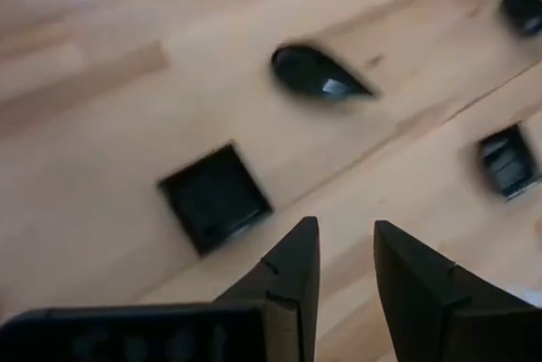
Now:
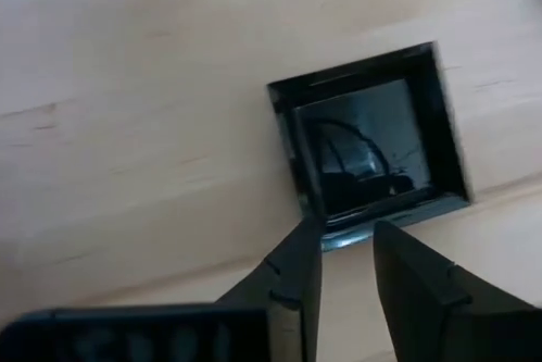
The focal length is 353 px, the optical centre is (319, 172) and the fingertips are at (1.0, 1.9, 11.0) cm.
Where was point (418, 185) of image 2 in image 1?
[248, 212]
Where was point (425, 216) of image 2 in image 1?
[252, 225]
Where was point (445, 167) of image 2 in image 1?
[258, 199]
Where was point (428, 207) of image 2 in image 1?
[254, 219]
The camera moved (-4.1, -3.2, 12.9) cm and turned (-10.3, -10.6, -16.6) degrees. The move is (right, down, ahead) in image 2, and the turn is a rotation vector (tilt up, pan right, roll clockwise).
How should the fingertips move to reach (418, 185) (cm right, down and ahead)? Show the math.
Same point in image 1: (248, 212)
Lens distortion: small
With the camera's turn undone = (248, 212) rotated by (10.3, 10.6, 16.6) degrees = (314, 137)
Parallax in x = 314 - 418 = -104 px
Pixels from centre = 314 - 319 = -5 px
Depth = (focal length * move right - pixels from centre * move ahead) / parallax = (353 * (-4.1) - (-5) * 12.9) / (-104) = (-1447.3 - (-64.5)) / (-104) = -1382.8 / (-104) = 13.3 cm
Right of the camera = (x - centre x) * depth / focal length = (418 - 319) * 13.3 / 353 = 3.7 cm
Down from the camera = (y - centre y) * depth / focal length = (185 - 172) * 13.3 / 353 = 0.5 cm
From the fingertips = (right, down, depth) - fingertips = (3.7, 0.5, 13.3) - (1.0, 1.9, 11.0) = (2.7, -1.4, 2.3) cm
Is that point where the fingertips would close? no
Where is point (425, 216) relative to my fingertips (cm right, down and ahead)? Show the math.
Same point in image 1: (252, 225)
Lens distortion: small
With the camera's turn undone = (252, 225) rotated by (10.3, 10.6, 16.6) degrees = (315, 150)
Parallax in x = 315 - 425 = -110 px
Pixels from centre = 315 - 319 = -4 px
Depth = (focal length * move right - pixels from centre * move ahead) / parallax = (353 * (-4.1) - (-4) * 12.9) / (-110) = (-1447.3 - (-51.6)) / (-110) = -1395.7 / (-110) = 12.7 cm
Right of the camera = (x - centre x) * depth / focal length = (425 - 319) * 12.7 / 353 = 3.8 cm
Down from the camera = (y - centre y) * depth / focal length = (216 - 172) * 12.7 / 353 = 1.6 cm
From the fingertips = (right, down, depth) - fingertips = (3.8, 1.6, 12.7) - (1.0, 1.9, 11.0) = (2.8, -0.3, 1.7) cm
Is that point where the fingertips would close? no
